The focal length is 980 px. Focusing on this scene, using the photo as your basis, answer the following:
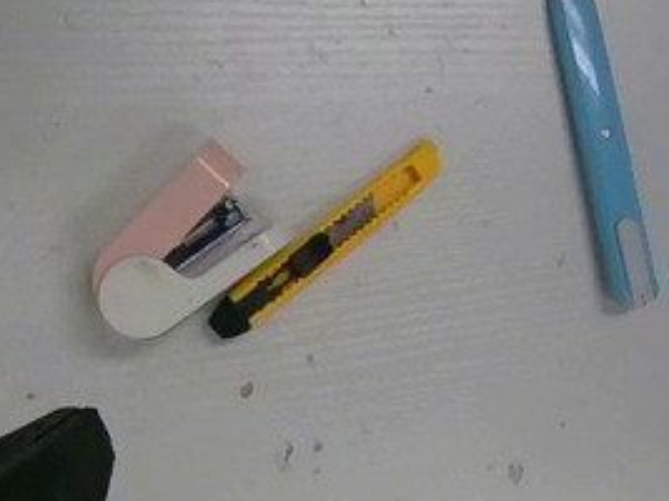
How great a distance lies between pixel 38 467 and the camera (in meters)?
0.128

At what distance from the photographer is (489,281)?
1.199 ft

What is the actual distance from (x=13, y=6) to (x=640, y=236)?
23.3cm

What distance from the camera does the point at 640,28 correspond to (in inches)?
15.01

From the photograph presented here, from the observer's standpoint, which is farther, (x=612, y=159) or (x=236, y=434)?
(x=612, y=159)

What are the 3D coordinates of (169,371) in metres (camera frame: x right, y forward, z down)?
(-0.055, 0.338, 0.042)

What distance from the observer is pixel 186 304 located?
31.4 cm

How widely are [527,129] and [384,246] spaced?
72 mm

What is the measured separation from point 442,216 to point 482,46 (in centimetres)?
6.5

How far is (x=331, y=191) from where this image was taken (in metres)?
0.352

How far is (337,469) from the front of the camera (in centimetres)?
35.1

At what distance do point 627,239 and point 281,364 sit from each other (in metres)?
0.139

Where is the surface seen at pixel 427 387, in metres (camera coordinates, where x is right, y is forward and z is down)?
(0.035, 0.359, 0.051)

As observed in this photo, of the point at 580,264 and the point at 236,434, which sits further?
the point at 580,264

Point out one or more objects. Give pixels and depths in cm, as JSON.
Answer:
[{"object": "stapler", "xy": [169, 246], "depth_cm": 31.5}]

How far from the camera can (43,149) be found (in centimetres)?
33.0

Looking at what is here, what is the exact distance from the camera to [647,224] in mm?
381
